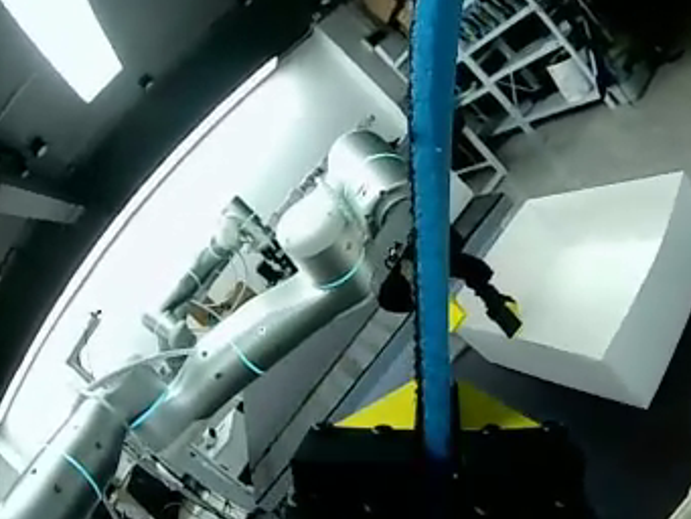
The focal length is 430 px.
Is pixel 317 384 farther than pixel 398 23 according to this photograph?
No

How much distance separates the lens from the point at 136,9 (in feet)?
9.484

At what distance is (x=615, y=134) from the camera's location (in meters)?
2.445

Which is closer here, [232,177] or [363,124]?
[363,124]

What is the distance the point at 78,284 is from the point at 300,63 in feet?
11.946

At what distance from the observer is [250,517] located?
68.42 inches

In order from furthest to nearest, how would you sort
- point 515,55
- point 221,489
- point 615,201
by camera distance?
1. point 515,55
2. point 221,489
3. point 615,201

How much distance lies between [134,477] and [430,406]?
2.323m

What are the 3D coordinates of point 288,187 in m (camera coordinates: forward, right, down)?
(4.688, -0.646, -0.785)

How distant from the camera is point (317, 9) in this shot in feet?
15.169

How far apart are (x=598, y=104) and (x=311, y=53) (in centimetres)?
336.0

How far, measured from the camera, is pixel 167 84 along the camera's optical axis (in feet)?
14.244

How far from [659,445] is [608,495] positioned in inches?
3.43

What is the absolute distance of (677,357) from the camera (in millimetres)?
420

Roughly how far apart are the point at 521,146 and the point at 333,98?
2.297 meters

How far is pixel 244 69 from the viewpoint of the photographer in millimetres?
4544

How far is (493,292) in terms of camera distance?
1.394 ft

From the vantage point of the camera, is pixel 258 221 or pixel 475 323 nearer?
pixel 475 323

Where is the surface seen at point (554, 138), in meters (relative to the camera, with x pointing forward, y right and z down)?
(3.272, 1.788, -1.051)

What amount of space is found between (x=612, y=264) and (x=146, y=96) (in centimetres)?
497.5

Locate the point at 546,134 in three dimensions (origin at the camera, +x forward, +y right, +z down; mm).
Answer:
(3481, 1817, -1150)

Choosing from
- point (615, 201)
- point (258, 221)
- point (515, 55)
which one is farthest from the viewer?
point (515, 55)

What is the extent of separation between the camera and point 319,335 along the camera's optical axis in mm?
1809
